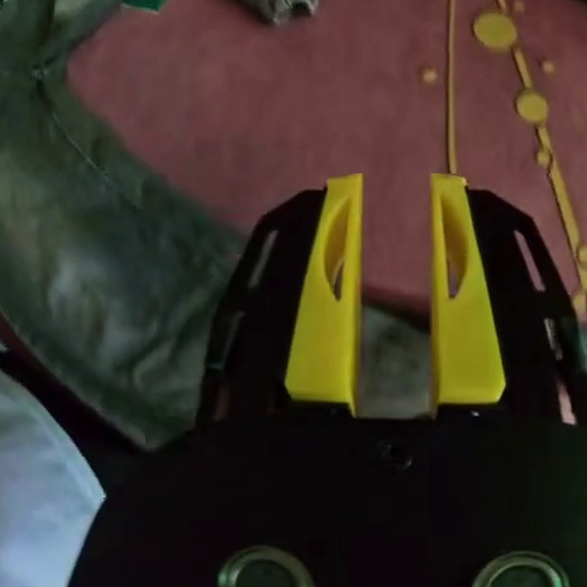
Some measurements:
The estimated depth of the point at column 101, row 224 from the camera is 39.3 cm.
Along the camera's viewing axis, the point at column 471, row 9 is 27.5 cm out.
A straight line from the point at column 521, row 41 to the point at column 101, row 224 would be 52.8 cm long.
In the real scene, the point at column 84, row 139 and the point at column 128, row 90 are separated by 8.6 cm, point to point.
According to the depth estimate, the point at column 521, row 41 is 26.0 cm from the camera.
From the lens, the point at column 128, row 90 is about 39.4 cm away.
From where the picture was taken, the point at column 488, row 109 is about 27.7 cm away.
